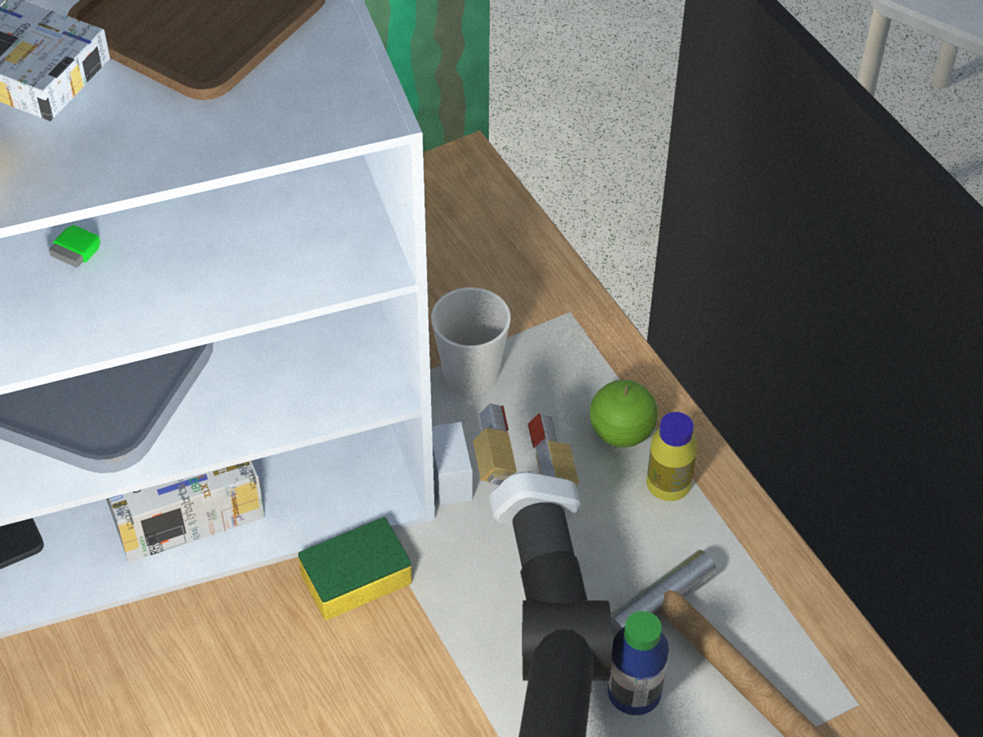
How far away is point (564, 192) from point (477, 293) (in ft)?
4.046

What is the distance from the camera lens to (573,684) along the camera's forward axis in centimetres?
144.7

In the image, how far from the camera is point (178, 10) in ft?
4.602

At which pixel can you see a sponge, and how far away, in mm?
(355, 567), 1639 mm

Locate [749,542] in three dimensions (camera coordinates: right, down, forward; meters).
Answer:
(0.239, 0.161, 1.702)

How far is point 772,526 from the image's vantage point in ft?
5.620

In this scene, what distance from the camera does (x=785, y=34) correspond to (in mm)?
1923

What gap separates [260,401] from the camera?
1584mm

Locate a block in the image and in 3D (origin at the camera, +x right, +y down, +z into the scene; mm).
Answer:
(451,464), at (-37, 88, 1694)

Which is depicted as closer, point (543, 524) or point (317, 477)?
point (543, 524)

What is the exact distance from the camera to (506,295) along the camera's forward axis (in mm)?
1888

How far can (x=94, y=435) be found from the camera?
1557 millimetres

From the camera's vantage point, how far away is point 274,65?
1369 mm

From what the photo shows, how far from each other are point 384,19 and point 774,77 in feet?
1.419

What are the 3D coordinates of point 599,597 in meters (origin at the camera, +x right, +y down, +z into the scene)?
(0.097, 0.207, 1.664)

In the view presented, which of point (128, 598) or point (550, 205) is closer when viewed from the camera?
point (128, 598)

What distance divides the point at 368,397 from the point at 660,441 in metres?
0.279

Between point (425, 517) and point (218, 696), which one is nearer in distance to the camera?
point (218, 696)

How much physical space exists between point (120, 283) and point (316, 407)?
217mm
